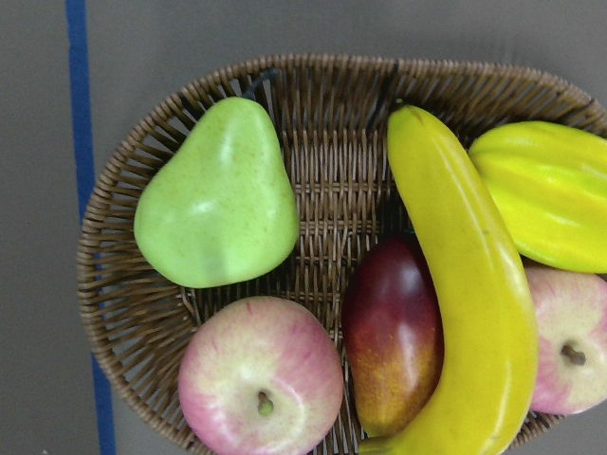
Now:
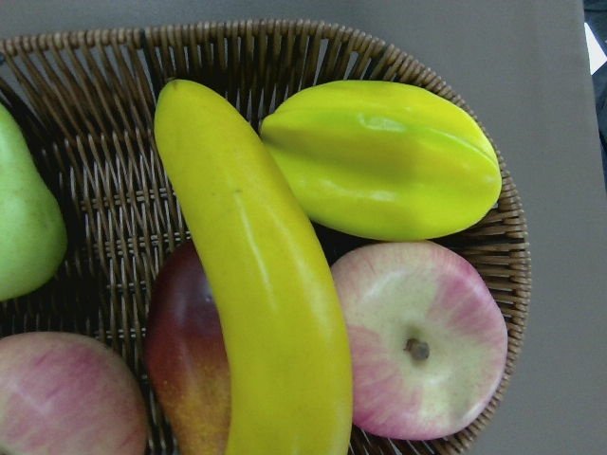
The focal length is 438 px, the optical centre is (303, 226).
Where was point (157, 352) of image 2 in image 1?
[367, 327]
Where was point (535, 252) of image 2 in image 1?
out of view
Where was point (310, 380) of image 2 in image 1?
[521, 379]
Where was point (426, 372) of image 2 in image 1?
[576, 372]
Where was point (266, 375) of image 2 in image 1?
[489, 371]
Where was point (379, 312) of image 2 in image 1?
[555, 329]
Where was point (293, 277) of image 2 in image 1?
[521, 306]
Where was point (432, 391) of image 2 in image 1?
[578, 388]
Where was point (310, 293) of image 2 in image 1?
[530, 319]
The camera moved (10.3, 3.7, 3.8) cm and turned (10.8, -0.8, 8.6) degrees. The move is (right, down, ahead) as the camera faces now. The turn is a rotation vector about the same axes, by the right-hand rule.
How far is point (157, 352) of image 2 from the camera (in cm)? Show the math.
In image 1: (367, 327)
Lens distortion: small
Without the rotation = (367, 327) rotated by (-10.8, 0.8, -8.6) degrees = (399, 407)
Parallax in x = 399 - 157 = 242 px
Pixels from centre = 399 - 303 = 96 px
Depth = (focal length * move right - pixels from centre * move ahead) / parallax = (438 * 10.3 - 96 * 3.8) / 242 = (4511.4 - 364.8) / 242 = 4146.6 / 242 = 17.1 cm
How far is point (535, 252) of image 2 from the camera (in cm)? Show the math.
In image 1: out of view, so can't triangulate
Depth by eye: about 25.2 cm
